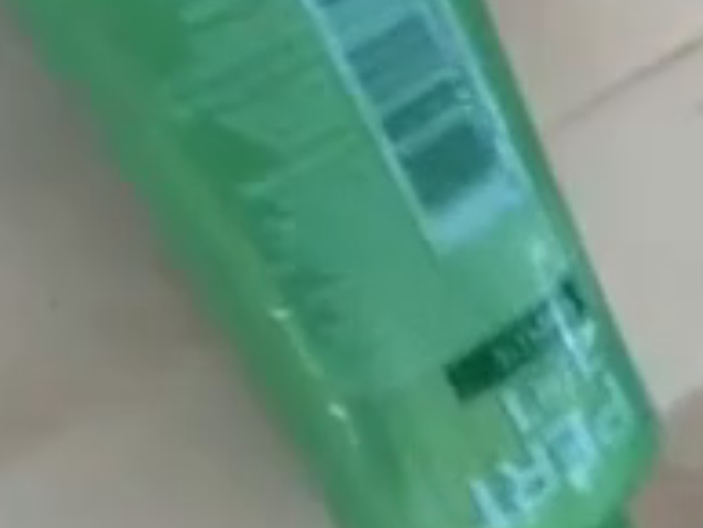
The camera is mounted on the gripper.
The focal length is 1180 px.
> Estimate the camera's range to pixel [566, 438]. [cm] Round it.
roughly 12 cm
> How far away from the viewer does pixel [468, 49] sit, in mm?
roughly 109 mm
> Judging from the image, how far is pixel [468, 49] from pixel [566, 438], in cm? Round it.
roughly 4 cm
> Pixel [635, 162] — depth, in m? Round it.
roughly 0.15 m
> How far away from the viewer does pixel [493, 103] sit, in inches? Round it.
roughly 4 in
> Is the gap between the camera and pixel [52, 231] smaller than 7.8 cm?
no
